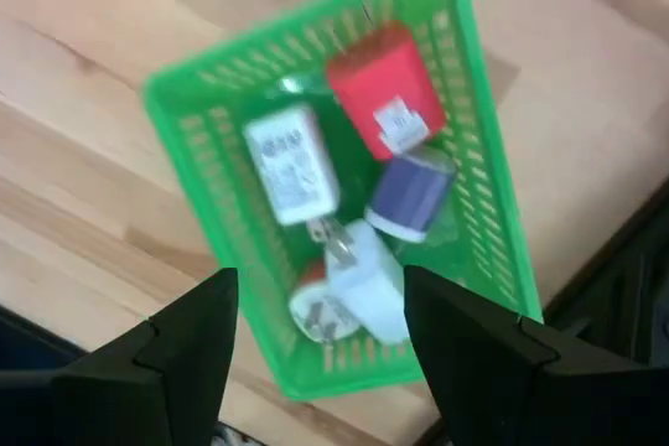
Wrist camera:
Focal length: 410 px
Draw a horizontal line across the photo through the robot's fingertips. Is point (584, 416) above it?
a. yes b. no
b
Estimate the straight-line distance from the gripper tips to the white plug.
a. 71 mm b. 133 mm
a
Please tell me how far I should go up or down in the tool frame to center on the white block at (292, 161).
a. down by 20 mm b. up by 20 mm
b
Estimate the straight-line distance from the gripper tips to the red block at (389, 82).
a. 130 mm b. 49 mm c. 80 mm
c
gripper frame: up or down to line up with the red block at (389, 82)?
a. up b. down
a
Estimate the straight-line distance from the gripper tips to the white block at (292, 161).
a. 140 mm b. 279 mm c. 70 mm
c
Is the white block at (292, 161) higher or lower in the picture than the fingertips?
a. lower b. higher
b
